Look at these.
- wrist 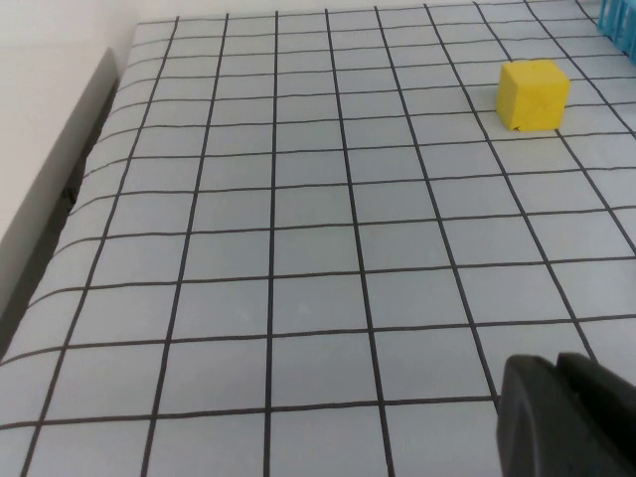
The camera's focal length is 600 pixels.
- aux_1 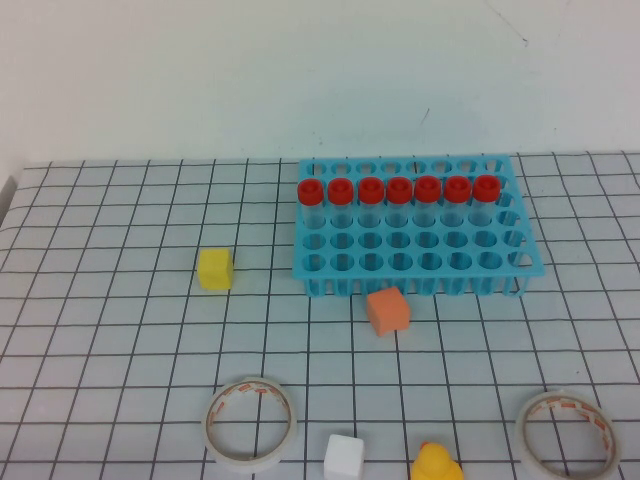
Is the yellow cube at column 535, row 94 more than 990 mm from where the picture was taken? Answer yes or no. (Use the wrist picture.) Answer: no
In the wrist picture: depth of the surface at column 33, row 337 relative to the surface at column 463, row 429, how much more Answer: 48 mm
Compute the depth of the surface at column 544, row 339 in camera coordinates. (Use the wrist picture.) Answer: 300 mm
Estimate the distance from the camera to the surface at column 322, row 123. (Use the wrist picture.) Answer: 472 mm
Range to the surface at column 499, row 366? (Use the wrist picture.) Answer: 288 mm
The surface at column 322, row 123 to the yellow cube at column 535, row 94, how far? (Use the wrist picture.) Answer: 157 mm
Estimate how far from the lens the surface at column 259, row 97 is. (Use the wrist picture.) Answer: 507 mm
